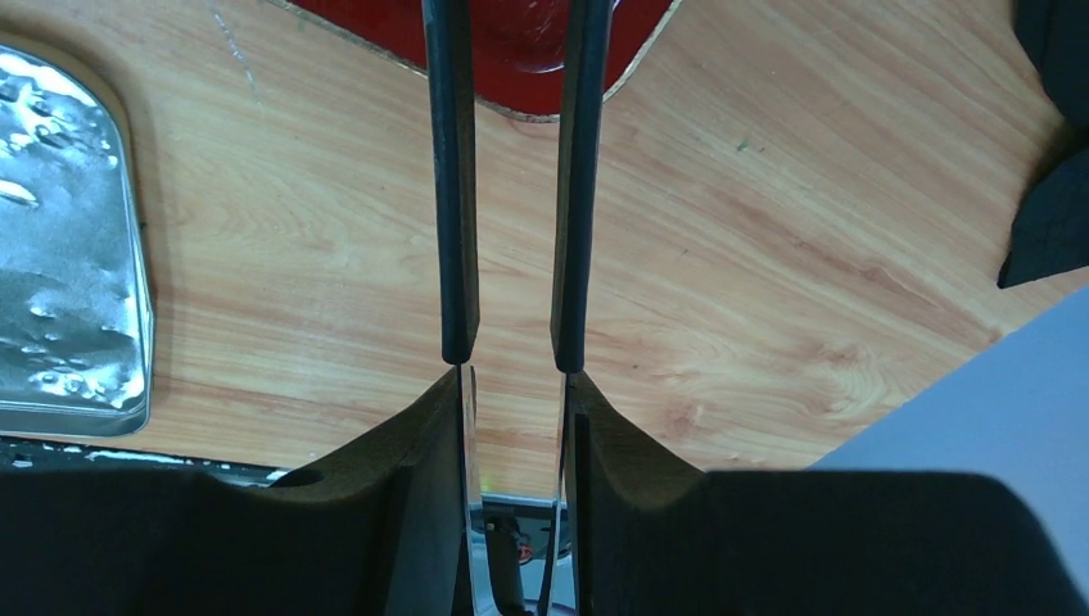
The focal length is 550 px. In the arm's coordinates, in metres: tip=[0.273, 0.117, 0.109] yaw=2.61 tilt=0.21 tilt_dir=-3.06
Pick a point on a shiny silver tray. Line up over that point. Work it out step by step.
Shiny silver tray: at (77, 321)
Where the gripper would land: (484, 198)
Gap right in the picture ~ -0.169 m
Gap up in the picture ~ -0.039 m
Picture right, in the arm's axes = (cos(yaw), sin(yaw)) = (cos(2.61), sin(2.61)) = (-0.862, 0.507)
Picture up, in the arm's axes = (-sin(yaw), cos(yaw)) = (-0.507, -0.862)
Move = gap right * picture right + gap up * picture up = -0.169 * (-0.862, 0.507) + (-0.039) * (-0.507, -0.862) = (0.165, -0.052) m
Goal = tip + move = (0.273, 0.117) + (0.165, -0.052) = (0.438, 0.065) m
Length of the move = sqrt(0.165**2 + (-0.052)**2) = 0.173 m
Lined up already (within 0.02 m)? 0.173 >= 0.02, so no
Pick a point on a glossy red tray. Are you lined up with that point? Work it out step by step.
Glossy red tray: at (519, 26)
Where the gripper would land: (484, 198)
Gap right in the picture ~ 0.015 m
Gap up in the picture ~ 0.063 m
Picture right, in the arm's axes = (cos(yaw), sin(yaw)) = (cos(2.61), sin(2.61)) = (-0.862, 0.507)
Picture up, in the arm's axes = (-sin(yaw), cos(yaw)) = (-0.507, -0.862)
Move = gap right * picture right + gap up * picture up = 0.015 * (-0.862, 0.507) + 0.063 * (-0.507, -0.862) = (-0.045, -0.047) m
Goal = tip + move = (0.273, 0.117) + (-0.045, -0.047) = (0.228, 0.070) m
Length of the move = sqrt((-0.045)**2 + (-0.047)**2) = 0.065 m
Lined up (within 0.02 m)? 0.065 >= 0.02, so no
